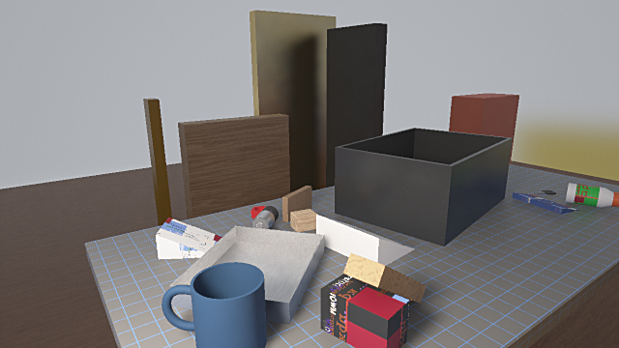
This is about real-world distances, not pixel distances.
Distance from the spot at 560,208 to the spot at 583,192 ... 3.3 inches
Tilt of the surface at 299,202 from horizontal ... 90 degrees
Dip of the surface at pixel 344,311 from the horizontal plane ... 90 degrees
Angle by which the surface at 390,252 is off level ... 90 degrees
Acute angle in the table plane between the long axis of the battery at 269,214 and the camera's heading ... 13 degrees
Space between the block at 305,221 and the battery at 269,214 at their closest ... 1.1 inches
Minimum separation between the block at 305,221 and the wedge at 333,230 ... 1.6 inches
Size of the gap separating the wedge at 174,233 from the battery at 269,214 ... 2.1 inches
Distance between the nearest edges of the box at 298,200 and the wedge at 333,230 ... 4.0 inches
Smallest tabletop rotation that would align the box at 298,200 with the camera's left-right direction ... 58 degrees
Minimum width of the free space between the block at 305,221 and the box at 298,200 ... 0.7 inches
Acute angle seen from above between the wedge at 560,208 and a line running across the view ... 66 degrees
